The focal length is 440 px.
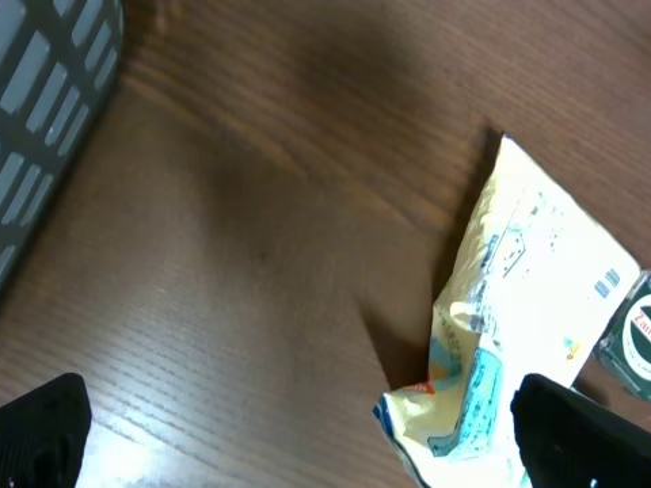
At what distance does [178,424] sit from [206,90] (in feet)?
0.65

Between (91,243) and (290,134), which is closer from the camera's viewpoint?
(91,243)

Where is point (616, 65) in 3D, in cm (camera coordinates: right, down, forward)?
(21.3, -13.1, 33.5)

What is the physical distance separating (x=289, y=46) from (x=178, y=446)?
25.2cm

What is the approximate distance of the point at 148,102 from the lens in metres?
0.26

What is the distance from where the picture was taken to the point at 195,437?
251 mm

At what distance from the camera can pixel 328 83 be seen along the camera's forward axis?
282mm

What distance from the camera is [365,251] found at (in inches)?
11.06

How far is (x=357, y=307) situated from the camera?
10.93 inches

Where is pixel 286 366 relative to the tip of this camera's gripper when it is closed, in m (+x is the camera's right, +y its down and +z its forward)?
(-0.017, 0.040, 0.170)

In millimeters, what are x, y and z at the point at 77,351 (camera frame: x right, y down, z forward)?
(-140, 61, 238)

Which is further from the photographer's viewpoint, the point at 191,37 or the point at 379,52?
the point at 379,52

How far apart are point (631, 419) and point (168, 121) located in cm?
37.0

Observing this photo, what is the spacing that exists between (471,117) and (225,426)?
0.25 meters

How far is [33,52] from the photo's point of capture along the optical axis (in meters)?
0.13

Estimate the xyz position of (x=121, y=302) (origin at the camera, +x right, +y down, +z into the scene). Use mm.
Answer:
(-117, 34, 245)

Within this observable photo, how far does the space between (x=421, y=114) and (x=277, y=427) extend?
21.9 cm

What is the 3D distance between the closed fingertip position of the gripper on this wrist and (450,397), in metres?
0.15

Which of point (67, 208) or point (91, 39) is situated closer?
point (91, 39)

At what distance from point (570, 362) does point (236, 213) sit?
0.723 ft

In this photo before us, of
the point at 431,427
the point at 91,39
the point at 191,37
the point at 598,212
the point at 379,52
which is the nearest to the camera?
the point at 91,39

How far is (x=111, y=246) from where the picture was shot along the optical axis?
9.66 inches

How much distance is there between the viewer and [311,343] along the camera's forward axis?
0.27m

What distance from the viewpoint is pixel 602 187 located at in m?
0.33

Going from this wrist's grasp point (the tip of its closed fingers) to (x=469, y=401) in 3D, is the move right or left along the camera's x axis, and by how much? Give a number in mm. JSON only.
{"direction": "right", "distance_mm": 75}

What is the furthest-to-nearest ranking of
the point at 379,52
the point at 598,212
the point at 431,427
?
the point at 598,212 > the point at 379,52 > the point at 431,427

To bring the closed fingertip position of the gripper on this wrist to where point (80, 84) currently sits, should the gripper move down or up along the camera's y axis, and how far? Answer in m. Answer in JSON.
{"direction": "up", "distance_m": 0.102}
